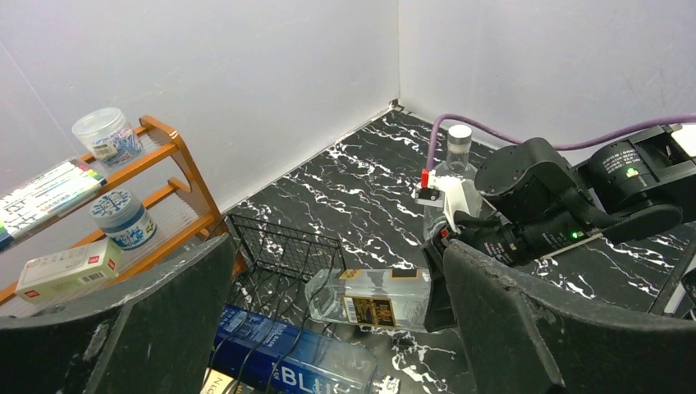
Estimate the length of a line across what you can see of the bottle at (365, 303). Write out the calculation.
Actual span ~ 7.4 cm
Endpoints: (364, 324), (369, 269)
Span in pixels = sqrt((369 - 364)**2 + (324 - 269)**2) = 55 px
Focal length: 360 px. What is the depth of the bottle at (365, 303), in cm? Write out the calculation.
Depth = focal length * actual span / span in pixels = 360 * 7.4 / 55 = 48.4 cm
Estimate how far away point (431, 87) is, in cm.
95.1
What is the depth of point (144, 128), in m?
0.51
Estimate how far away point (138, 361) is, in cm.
8.1
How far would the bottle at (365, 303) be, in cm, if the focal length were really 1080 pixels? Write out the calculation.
Depth = focal length * actual span / span in pixels = 1080 * 7.4 / 55 = 145.3 cm
